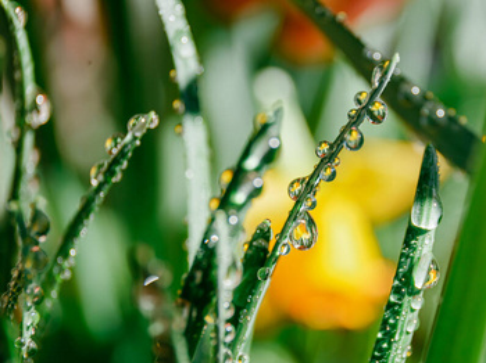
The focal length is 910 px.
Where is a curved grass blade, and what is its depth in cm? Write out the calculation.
Location: (328, 162)
Edges: (258, 276), (395, 57)
Apparent size = sqrt((395 - 258)^2 + (276 - 57)^2) = 258 px
True size: about 2.8 cm
Distance from the camera = focal length * true size / apparent size = 910 * 2.8 / 258 = 9.9 cm
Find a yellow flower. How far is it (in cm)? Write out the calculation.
Location: (340, 240)
Edges: (297, 322), (390, 140)
Apparent size = sqrt((390 - 297)^2 + (322 - 140)^2) = 204 px
True size: about 4.3 cm
Distance from the camera = focal length * true size / apparent size = 910 * 4.3 / 204 = 19.2 cm
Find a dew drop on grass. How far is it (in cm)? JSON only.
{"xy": [428, 212], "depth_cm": 9.7}
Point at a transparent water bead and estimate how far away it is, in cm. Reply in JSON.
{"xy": [304, 233], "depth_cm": 11.4}
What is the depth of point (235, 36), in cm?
25.3
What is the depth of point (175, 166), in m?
0.239
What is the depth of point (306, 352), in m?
0.209
